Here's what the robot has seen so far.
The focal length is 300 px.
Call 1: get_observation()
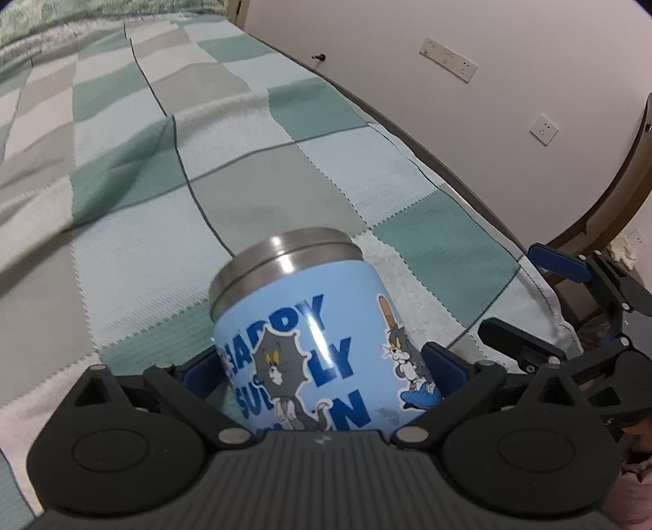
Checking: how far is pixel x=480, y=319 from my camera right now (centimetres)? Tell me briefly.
Its depth is about 20.3 centimeters.
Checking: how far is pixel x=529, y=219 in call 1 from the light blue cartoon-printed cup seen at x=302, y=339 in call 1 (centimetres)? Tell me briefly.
Estimated: 124.3 centimeters.
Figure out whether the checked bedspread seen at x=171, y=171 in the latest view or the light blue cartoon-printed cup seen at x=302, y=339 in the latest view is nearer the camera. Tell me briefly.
The light blue cartoon-printed cup is nearer the lens.
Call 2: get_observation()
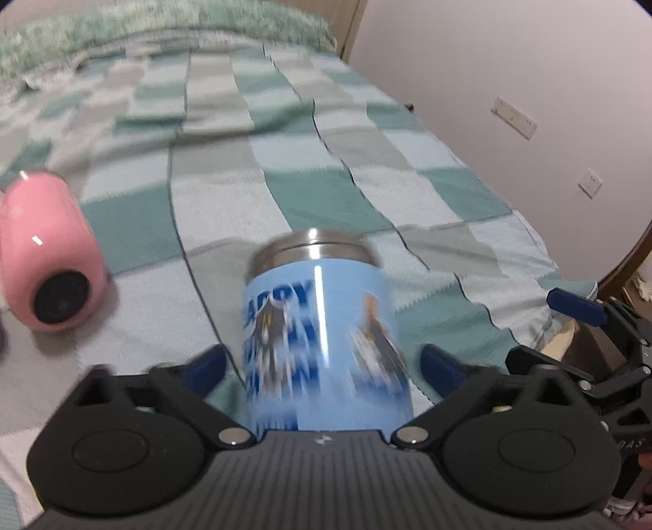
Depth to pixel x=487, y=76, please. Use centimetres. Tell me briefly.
About 109.6 centimeters from the camera.
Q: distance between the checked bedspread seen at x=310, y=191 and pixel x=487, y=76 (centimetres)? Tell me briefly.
The distance is about 142.1 centimeters.
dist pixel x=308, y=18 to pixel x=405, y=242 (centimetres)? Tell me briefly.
It's about 95.9 centimeters.
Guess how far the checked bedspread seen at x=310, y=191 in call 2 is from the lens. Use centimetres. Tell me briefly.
I'd say 30.2 centimeters.
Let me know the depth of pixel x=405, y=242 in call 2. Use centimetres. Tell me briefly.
Roughly 28.5 centimeters from the viewpoint.
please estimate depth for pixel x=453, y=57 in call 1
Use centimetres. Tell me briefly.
I'd say 89.9 centimeters.
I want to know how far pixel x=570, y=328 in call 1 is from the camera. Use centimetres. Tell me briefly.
Roughly 22.6 centimeters.
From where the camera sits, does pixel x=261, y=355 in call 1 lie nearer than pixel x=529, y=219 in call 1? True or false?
True.
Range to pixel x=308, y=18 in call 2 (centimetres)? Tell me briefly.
75.8 centimeters or so.
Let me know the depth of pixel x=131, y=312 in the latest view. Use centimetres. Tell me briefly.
It's 17.7 centimeters away.
